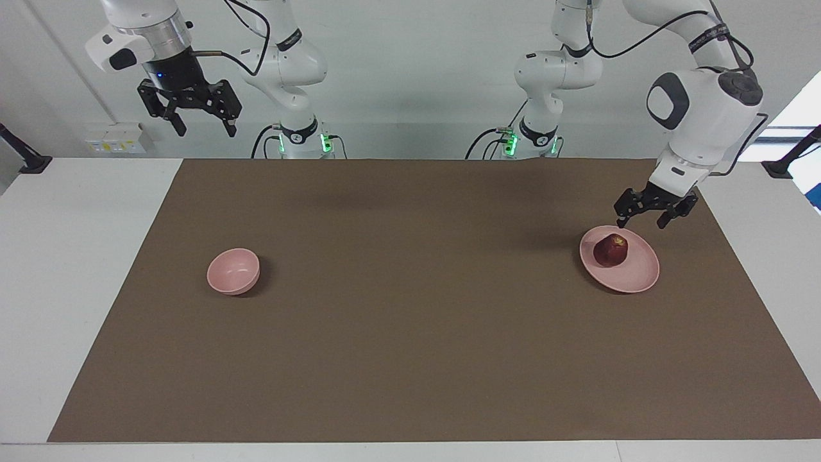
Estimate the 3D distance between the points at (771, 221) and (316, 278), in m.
1.28
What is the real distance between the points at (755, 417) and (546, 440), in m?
0.45
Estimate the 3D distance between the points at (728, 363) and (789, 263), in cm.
39.3
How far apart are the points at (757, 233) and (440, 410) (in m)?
1.01
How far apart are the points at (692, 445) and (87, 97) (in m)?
2.43
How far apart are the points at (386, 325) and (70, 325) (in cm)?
72.4
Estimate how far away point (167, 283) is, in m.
0.97
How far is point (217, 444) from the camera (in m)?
0.77
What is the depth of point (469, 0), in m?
1.47
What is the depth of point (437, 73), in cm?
170.7
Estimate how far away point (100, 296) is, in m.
0.95
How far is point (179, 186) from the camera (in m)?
1.17
